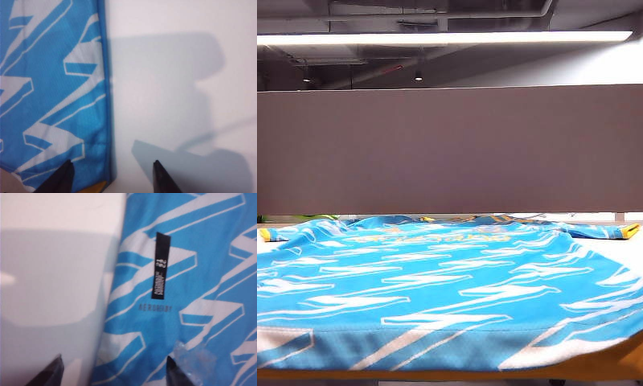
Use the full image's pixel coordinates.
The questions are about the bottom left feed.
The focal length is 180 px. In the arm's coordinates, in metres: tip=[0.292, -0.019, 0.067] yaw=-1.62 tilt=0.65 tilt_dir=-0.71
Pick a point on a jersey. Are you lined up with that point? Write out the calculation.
Jersey: at (188, 294)
Going straight down, the gripper lands at: (97, 344)
Gap right in the picture ≈ 0.079 m
Gap up in the picture ≈ 0.035 m
Picture right, in the arm's axes = (cos(yaw), sin(yaw)) = (cos(-1.62), sin(-1.62)) = (-0.049, -0.999)
Picture up, in the arm's axes = (-sin(yaw), cos(yaw)) = (0.999, -0.049)
Move = gap right * picture right + gap up * picture up = 0.079 * (-0.049, -0.999) + 0.035 * (0.999, -0.049) = (0.031, -0.081) m
Target = tip + move = (0.292, -0.019) + (0.031, -0.081) = (0.323, -0.100) m
Distance to move = sqrt(0.031^2 + (-0.081)^2) = 0.087 m
Lined up (within 0.02 m)? 0.087 >= 0.02, so no
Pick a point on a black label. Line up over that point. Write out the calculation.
Black label: at (161, 265)
Going straight down, the gripper lands at: (97, 344)
Gap right in the picture ≈ 0.049 m
Gap up in the picture ≈ 0.057 m
Picture right, in the arm's axes = (cos(yaw), sin(yaw)) = (cos(-1.62), sin(-1.62)) = (-0.049, -0.999)
Picture up, in the arm's axes = (-sin(yaw), cos(yaw)) = (0.999, -0.049)
Move = gap right * picture right + gap up * picture up = 0.049 * (-0.049, -0.999) + 0.057 * (0.999, -0.049) = (0.055, -0.052) m
Target = tip + move = (0.292, -0.019) + (0.055, -0.052) = (0.347, -0.071) m
Distance to move = sqrt(0.055^2 + (-0.052)^2) = 0.076 m
Lined up before the move (within 0.02 m)? 0.076 >= 0.02, so no
